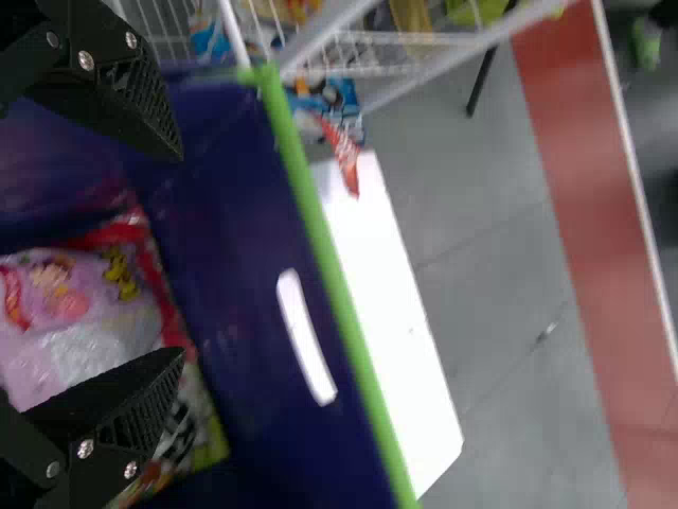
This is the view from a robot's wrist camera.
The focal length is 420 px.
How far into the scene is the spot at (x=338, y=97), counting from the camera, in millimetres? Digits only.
604
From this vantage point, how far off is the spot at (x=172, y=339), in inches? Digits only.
18
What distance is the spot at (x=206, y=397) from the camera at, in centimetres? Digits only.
48
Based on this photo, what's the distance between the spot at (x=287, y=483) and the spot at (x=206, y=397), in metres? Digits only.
0.14
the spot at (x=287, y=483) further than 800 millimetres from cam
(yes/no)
No
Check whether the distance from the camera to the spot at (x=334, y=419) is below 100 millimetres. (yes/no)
No
